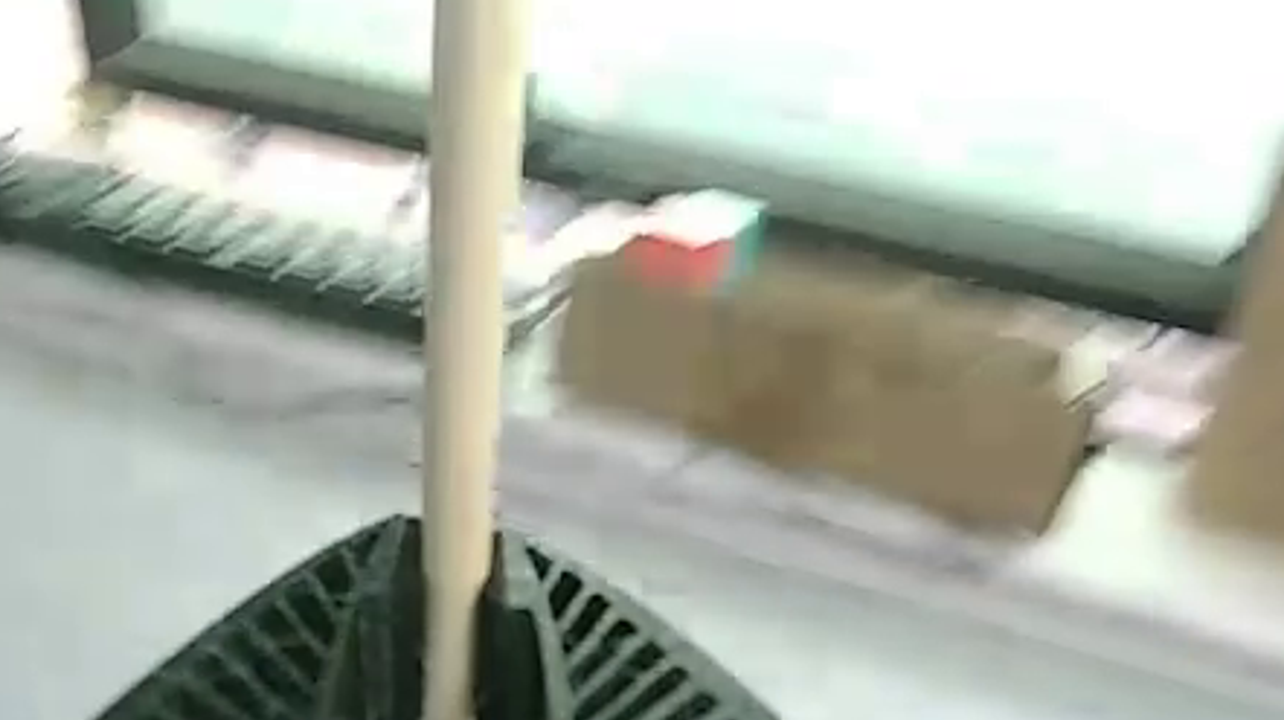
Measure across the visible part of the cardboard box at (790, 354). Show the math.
Real span ≈ 17.4 cm
Edge pixels: (574, 290), (1083, 441)
Span in the image = √((1083 − 574)² + (441 − 290)²) = 531 px
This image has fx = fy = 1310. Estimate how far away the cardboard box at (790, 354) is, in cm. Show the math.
Depth = focal length × real span ÷ span in the image = 1310 × 17.4 ÷ 531 = 42.9 cm
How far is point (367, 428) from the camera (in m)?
0.501
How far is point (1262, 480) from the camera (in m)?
0.456
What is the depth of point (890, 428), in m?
0.433
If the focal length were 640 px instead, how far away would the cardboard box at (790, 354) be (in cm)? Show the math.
Depth = focal length × real span ÷ span in the image = 640 × 17.4 ÷ 531 = 21.0 cm
